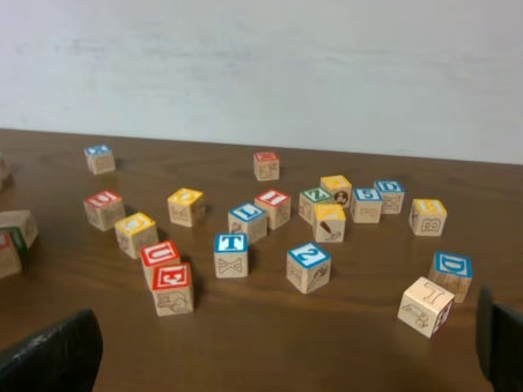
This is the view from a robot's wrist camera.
Moving the blue-edged cube near 231,243 toward the block near 426,298: is that a move to the left or to the right in this view? right
Does the block near 426,298 have a width below 10 centimeters? Yes.
If the fingers spread to 4 centimeters, is the blue-edged cube near 231,243 narrow enough for them? Yes.
